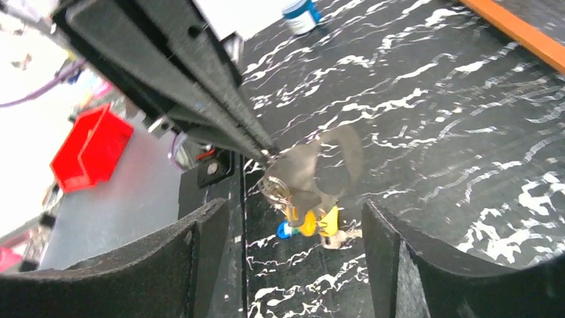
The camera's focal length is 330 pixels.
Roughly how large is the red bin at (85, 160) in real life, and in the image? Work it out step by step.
Real size ≈ 19.9 cm
Edges: (67, 192), (113, 113)
Size in the image = √((113 - 67)² + (192 - 113)²) = 91 px
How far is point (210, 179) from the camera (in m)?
0.529
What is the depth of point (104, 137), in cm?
69.7
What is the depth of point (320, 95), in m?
0.518
